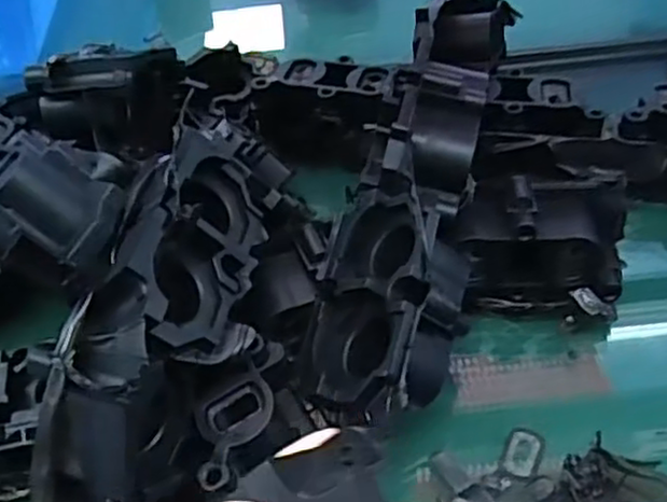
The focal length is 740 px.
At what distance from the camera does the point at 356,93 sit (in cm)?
43.8

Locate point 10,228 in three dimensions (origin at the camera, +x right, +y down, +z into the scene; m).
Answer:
(-0.114, -0.008, 0.262)

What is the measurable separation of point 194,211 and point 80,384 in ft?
0.251

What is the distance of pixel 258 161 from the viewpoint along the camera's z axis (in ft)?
1.290

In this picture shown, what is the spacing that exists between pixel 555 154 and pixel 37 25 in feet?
1.267

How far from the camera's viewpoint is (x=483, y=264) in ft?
1.210

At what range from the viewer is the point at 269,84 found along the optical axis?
0.456 meters

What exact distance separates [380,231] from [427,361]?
0.211ft

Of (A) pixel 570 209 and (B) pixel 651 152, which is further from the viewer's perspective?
(B) pixel 651 152

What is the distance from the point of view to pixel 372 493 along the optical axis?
0.179m

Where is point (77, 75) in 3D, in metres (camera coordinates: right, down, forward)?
(-0.125, -0.085, 0.361)

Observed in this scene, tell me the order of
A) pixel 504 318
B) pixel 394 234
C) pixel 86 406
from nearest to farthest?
pixel 86 406, pixel 394 234, pixel 504 318

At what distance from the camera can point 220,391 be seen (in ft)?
0.988

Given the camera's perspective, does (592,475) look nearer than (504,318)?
Yes

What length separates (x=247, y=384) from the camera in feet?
0.989

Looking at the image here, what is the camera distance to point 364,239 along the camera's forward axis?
348 millimetres

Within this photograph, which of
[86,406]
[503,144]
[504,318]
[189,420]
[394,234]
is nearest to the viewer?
[86,406]

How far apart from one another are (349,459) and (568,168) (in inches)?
11.84

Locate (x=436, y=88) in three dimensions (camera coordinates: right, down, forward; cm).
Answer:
(5.0, -7.8, 35.9)

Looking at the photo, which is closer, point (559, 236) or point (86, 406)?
point (86, 406)

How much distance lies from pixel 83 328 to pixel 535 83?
11.53 inches

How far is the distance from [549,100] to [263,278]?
7.82 inches

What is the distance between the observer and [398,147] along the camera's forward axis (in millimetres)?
343
